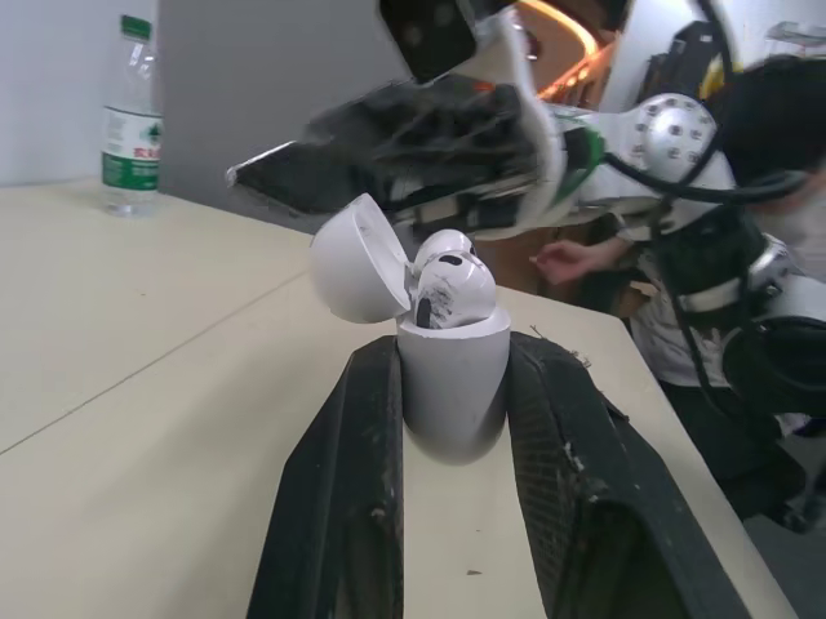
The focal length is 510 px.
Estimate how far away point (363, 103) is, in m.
0.161
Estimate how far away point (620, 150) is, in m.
0.262
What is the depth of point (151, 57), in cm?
60.6
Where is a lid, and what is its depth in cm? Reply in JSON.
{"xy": [355, 259], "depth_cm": 8.5}
